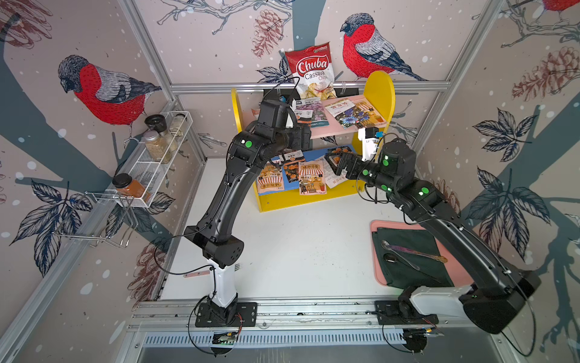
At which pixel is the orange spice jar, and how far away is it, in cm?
(137, 190), 64.2 cm
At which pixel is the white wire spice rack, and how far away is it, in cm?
(136, 183), 64.0 cm
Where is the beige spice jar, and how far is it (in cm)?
(157, 150), 73.4 cm
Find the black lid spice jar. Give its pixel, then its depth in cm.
(157, 122), 74.1 cm
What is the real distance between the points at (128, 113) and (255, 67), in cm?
49.7
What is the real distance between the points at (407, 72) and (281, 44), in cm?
54.4
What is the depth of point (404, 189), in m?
0.520
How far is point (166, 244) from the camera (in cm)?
94.5
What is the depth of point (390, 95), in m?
0.711
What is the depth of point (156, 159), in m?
0.758
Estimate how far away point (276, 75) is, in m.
0.950
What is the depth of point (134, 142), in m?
0.781
